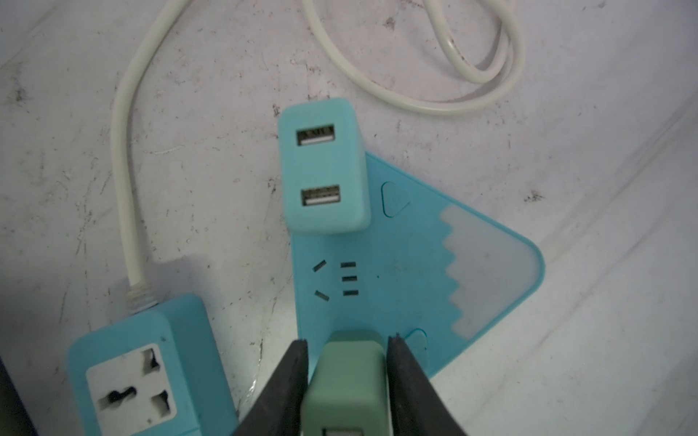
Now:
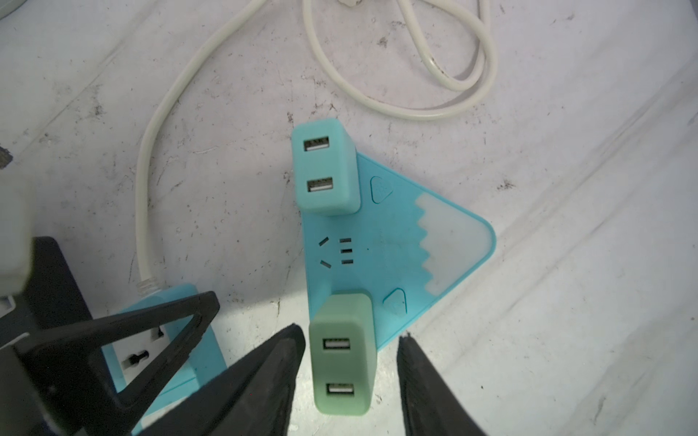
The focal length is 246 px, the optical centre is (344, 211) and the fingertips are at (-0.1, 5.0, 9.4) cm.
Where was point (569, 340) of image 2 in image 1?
[606, 379]
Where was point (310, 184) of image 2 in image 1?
[305, 194]
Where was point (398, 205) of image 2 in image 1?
[418, 220]
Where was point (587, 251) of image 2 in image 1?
[624, 274]
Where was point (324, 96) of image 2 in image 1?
[318, 86]
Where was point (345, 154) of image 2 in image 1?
[357, 151]
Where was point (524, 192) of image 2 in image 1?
[554, 204]
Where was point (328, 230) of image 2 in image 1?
[325, 251]
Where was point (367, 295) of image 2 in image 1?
[378, 341]
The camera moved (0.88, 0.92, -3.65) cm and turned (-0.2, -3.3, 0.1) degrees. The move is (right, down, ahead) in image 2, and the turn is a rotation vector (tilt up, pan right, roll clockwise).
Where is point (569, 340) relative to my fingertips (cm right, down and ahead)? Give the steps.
In image 1: (606, 379)
Lens distortion: small
Corrected for the turn = (606, 379) rotated by (0.2, 3.3, -0.1) degrees = (638, 388)
Parallax in x = 638 - 569 = 69 px
Pixels from centre = 638 - 344 = 294 px
Depth = (focal length · move right - pixels from centre · move ahead) / parallax = (246 · 0.88 - 294 · (-3.65)) / 69 = (216.48 - (-1073.1)) / 69 = 1289.58 / 69 = 18.7 cm
Right of the camera ≈ 17.1 cm
Down from the camera ≈ 9.3 cm
Offset = (right, down, depth) - fingertips = (17.1, 9.3, 18.7) - (-0.1, 5.0, 9.4) = (17.2, 4.3, 9.3) cm
Between the fingers? no
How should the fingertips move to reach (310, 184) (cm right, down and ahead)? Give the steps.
In image 1: (305, 194)
Lens distortion: small
Corrected for the turn = (305, 194) rotated by (0.2, 3.3, -0.1) degrees = (319, 193)
Parallax in x = 319 - 310 = 9 px, too small to triangulate
Depth ≈ 11.5 cm
Right of the camera = (x - centre x) · depth / focal length = (310 - 344) · 11.5 / 246 = -1.6 cm
Down from the camera = (y - centre y) · depth / focal length = (184 - 211) · 11.5 / 246 = -1.3 cm
Offset = (right, down, depth) - fingertips = (-1.6, -1.3, 11.5) - (-0.1, 5.0, 9.4) = (-1.5, -6.3, 2.1) cm
Between the fingers? no
